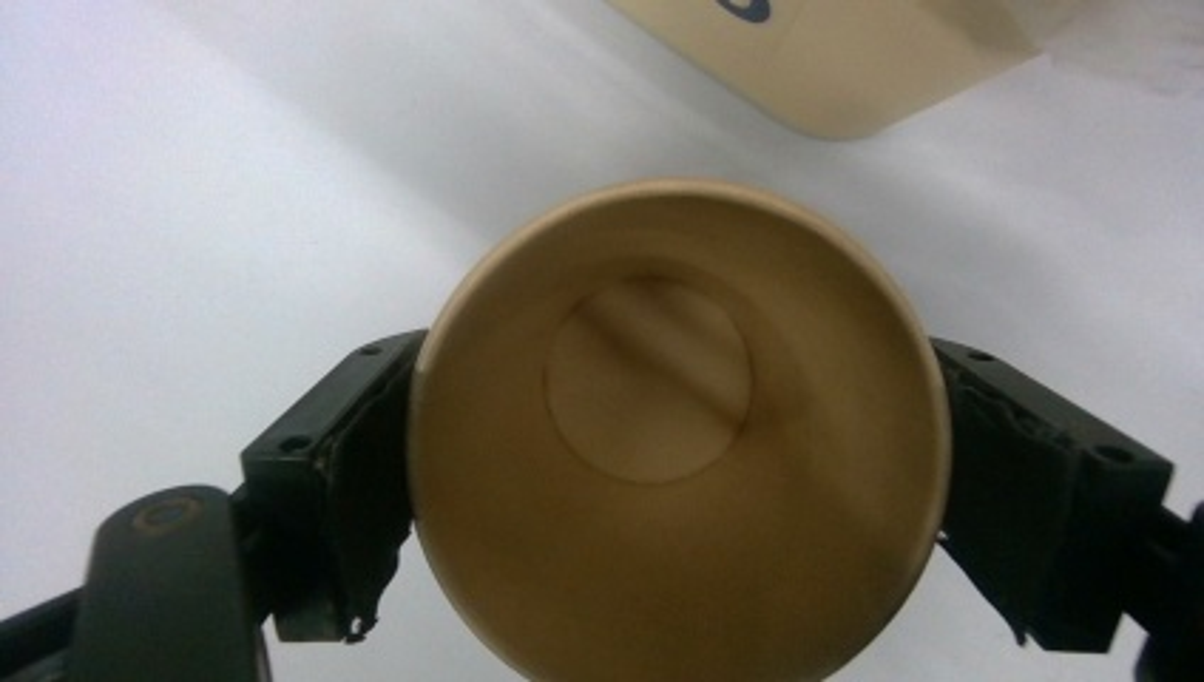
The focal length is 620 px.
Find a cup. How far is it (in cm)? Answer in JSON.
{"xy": [682, 427], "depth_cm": 15.7}
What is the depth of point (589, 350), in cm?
15.7
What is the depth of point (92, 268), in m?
0.167
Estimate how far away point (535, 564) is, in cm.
9.5
